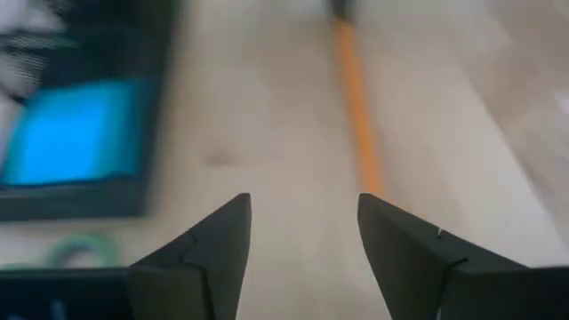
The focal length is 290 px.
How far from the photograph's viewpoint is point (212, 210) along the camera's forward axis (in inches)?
6.79

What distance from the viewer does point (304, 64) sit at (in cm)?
22.2

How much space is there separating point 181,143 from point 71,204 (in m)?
0.073

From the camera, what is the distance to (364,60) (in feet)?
0.723

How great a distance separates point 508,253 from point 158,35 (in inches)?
11.30

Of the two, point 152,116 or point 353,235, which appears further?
point 152,116

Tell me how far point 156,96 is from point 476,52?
24.4 centimetres

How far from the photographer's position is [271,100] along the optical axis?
207 mm

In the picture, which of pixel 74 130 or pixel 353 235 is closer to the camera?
pixel 353 235

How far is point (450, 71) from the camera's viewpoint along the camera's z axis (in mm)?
211

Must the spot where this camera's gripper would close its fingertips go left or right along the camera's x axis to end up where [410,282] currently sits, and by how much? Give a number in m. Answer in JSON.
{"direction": "right", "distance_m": 0.022}

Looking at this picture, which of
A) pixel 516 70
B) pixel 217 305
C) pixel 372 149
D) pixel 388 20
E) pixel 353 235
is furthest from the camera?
pixel 388 20

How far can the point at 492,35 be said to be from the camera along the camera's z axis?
0.225 m

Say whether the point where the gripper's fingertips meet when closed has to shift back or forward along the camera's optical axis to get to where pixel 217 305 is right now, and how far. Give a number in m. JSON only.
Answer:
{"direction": "back", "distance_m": 0.042}

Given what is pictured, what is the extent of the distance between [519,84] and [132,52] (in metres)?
0.286

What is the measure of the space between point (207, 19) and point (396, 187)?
211mm

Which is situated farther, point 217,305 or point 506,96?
point 506,96

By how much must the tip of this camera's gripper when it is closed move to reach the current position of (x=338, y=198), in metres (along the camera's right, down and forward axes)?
(0.021, 0.005, 0.063)

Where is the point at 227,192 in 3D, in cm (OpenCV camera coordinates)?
(-3.6, 2.0, 17.7)

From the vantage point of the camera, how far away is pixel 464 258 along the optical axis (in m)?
0.060

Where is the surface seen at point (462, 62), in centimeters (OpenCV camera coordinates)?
(13.4, -7.3, 21.4)

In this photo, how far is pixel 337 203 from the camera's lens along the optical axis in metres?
0.171

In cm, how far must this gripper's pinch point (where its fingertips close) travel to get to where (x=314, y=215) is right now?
6.1

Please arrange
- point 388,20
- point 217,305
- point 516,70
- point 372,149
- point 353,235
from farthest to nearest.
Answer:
point 388,20 → point 516,70 → point 372,149 → point 353,235 → point 217,305

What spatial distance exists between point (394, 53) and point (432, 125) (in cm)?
6.9

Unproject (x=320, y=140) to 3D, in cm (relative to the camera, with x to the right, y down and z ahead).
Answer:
(2.3, -1.3, 19.1)

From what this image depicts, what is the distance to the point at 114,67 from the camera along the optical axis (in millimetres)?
210
